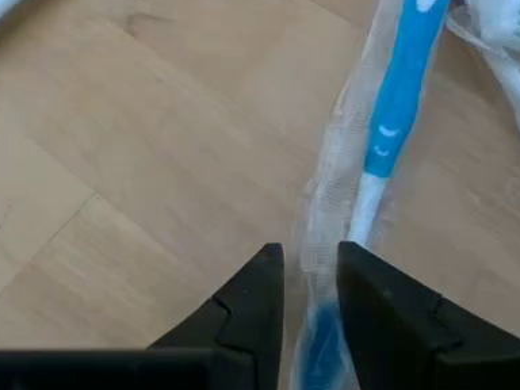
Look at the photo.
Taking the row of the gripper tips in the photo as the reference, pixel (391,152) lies above it.
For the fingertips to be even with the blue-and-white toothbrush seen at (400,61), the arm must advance 2.2 centimetres.
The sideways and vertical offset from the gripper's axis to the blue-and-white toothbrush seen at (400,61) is 2.4 centimetres right and 4.6 centimetres up.
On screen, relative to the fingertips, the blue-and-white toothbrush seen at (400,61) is higher.
